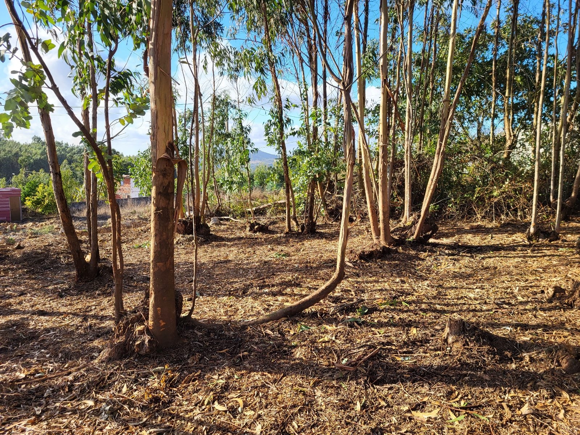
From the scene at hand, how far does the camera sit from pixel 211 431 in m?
1.79

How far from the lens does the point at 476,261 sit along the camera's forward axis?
15.3 ft

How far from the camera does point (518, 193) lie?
6.86m

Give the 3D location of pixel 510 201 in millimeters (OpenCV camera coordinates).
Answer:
(4633, -339, 6973)

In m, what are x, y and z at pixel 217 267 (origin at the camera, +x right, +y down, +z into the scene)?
(-1.11, 0.77, 5.11)

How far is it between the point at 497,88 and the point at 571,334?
8.33m

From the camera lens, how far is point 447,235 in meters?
6.30

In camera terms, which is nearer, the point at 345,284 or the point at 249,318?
the point at 249,318

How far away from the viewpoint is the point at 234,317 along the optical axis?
3102mm

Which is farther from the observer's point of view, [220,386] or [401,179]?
[401,179]

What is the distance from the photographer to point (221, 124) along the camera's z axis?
29.5ft

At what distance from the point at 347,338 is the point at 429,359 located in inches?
24.3

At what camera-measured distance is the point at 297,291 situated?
3805 mm

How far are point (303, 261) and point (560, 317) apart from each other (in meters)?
3.08

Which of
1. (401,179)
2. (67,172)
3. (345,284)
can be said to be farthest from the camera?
(67,172)

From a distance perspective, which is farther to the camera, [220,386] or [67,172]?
[67,172]

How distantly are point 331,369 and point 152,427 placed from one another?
3.75 feet

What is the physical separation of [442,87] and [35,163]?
153 feet

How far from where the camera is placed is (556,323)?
9.23 feet

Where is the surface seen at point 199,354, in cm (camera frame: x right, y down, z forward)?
(-67, 101, 245)

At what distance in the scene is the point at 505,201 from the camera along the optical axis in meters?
7.07

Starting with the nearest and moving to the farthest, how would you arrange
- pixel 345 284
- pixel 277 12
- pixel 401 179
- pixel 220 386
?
pixel 220 386 → pixel 345 284 → pixel 277 12 → pixel 401 179

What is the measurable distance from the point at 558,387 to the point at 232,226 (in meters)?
7.63
